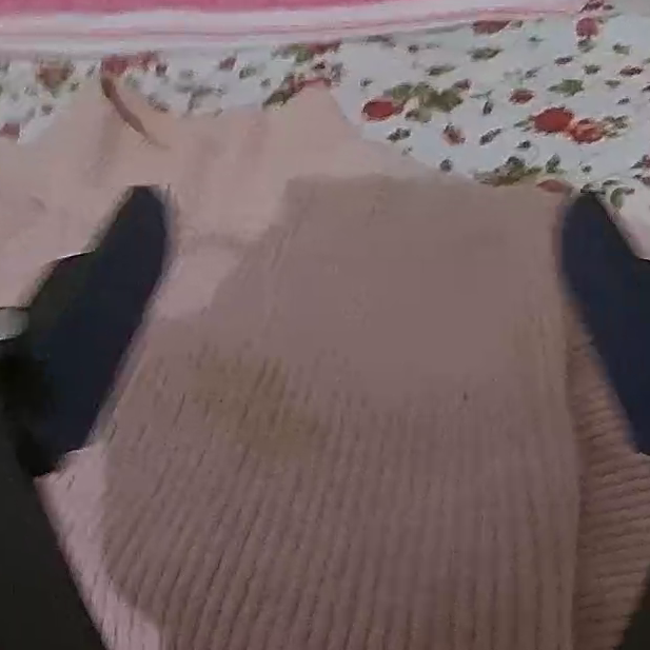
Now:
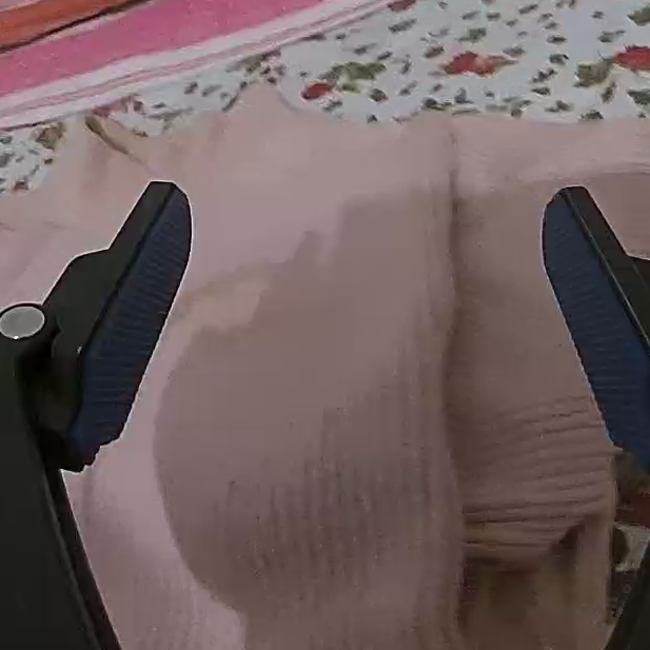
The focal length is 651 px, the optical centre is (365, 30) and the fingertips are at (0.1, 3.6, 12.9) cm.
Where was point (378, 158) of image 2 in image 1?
[459, 226]
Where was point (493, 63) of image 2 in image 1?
[591, 130]
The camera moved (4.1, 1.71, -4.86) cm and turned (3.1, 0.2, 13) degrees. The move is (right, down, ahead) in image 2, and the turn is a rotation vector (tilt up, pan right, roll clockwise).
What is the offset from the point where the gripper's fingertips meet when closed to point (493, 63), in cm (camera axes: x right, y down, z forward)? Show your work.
Match in image 1: (591, 130)
Lens distortion: too large to triangulate
Depth ≈ 30.3 cm
Right of the camera = (x - centre x) * depth / focal length = (493 - 365) * 30.3 / 651 = 6.0 cm
Down from the camera = (y - centre y) * depth / focal length = (63 - 30) * 30.3 / 651 = 1.5 cm
From the fingertips = (right, down, depth) - fingertips = (6.0, 1.5, 30.3) - (0.1, 3.6, 12.9) = (5.9, -2.1, 17.4) cm
Between the fingers? no
